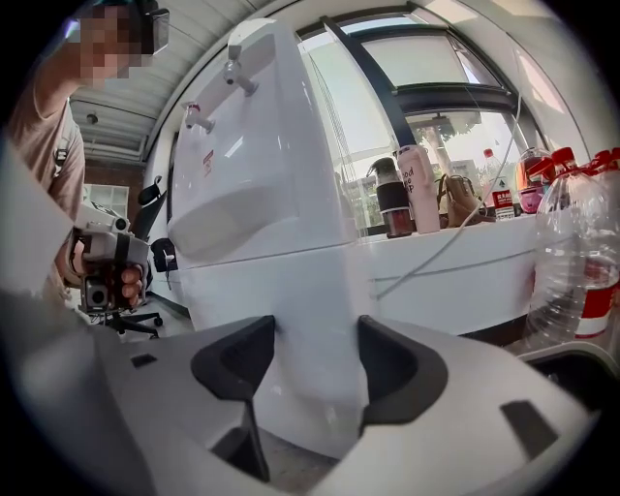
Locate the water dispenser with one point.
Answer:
(263,166)

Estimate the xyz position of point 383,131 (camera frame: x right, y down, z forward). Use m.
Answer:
(0.366, -0.588, 0.595)

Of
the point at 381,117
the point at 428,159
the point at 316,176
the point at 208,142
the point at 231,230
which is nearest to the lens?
the point at 316,176

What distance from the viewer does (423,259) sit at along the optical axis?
0.304 m

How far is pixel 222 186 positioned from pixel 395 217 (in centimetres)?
42.6

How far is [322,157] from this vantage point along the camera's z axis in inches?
3.90

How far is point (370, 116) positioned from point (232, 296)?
3.181ft

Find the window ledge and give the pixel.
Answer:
(484,258)

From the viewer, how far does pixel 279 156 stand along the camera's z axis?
4.07 inches

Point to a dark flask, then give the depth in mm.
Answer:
[392, 202], 386 mm

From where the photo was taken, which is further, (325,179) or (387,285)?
(387,285)

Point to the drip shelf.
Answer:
[232, 219]

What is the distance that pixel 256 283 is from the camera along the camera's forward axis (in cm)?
11.0

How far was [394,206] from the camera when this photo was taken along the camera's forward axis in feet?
1.264

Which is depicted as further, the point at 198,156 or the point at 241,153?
the point at 198,156

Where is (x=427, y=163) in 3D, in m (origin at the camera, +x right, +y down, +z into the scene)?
(0.326, -0.232, 0.316)

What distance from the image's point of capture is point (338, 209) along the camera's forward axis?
94 mm

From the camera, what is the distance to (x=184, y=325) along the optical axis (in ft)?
2.555

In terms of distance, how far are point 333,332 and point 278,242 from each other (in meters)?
0.072

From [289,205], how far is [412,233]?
16.84 inches

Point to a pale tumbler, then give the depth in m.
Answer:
(416,189), 0.345 m

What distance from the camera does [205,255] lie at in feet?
0.509
